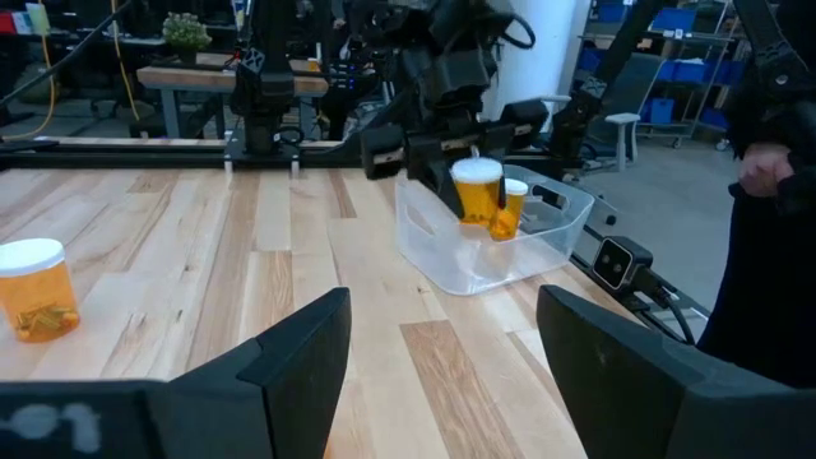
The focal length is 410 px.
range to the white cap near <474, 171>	15.0 inches.
